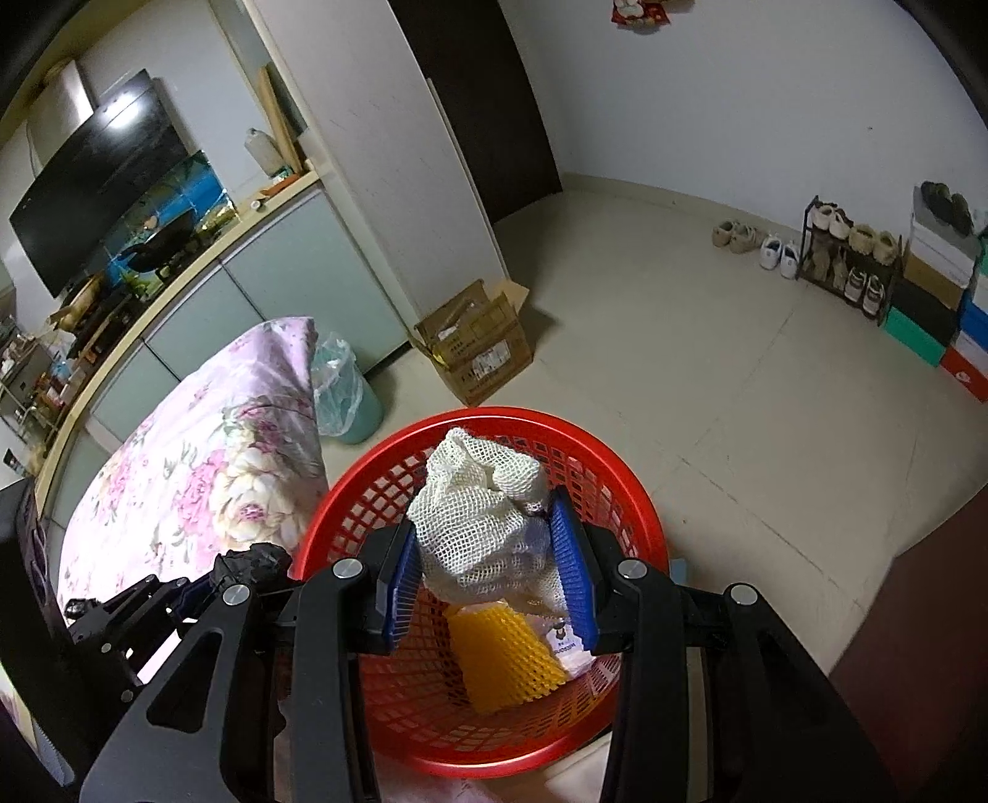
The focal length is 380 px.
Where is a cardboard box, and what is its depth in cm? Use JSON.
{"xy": [475, 341], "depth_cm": 102.7}
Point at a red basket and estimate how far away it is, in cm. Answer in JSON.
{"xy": [423, 723], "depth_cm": 15.6}
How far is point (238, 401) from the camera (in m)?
0.316
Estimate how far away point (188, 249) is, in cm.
94.9
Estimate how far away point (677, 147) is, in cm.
129.1
